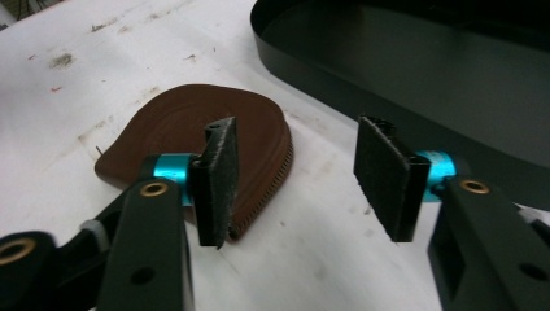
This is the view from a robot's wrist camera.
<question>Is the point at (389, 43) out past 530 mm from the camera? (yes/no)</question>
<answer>No</answer>
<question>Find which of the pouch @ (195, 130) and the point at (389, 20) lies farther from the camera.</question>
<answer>The point at (389, 20)</answer>
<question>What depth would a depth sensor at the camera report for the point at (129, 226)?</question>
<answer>60 mm</answer>
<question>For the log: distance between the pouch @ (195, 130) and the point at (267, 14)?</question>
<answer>162 mm</answer>
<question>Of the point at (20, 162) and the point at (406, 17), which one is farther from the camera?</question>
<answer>The point at (406, 17)</answer>
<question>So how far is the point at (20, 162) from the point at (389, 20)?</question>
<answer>328 mm</answer>
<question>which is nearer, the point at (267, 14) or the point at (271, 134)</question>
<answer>The point at (271, 134)</answer>
